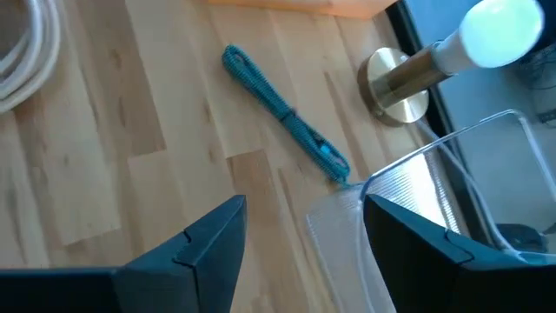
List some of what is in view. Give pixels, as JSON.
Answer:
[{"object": "teal cable", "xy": [287, 122]}, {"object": "clear bin", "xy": [434, 216]}]

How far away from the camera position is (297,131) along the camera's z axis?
0.895 ft

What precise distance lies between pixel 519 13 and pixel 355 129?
0.548 feet

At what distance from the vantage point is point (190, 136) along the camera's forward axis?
240 mm

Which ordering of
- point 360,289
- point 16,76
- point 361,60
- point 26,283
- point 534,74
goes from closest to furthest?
point 26,283 < point 16,76 < point 360,289 < point 361,60 < point 534,74

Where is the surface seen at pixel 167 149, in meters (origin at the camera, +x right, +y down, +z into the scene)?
(-0.096, -0.007, 0.229)

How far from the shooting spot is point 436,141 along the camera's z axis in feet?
1.16

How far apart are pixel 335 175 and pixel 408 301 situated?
207mm

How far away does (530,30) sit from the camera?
0.742ft

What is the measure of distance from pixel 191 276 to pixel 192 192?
7.21 inches

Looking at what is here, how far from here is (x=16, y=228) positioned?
0.18m

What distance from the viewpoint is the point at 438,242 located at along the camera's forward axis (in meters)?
0.07

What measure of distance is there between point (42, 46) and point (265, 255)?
22.9 centimetres

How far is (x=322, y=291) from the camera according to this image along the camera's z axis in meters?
0.26

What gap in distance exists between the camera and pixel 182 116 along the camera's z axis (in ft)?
0.79

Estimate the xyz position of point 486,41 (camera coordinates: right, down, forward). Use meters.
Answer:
(0.173, -0.100, 0.237)

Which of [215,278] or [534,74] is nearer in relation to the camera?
[215,278]

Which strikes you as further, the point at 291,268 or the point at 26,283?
the point at 291,268
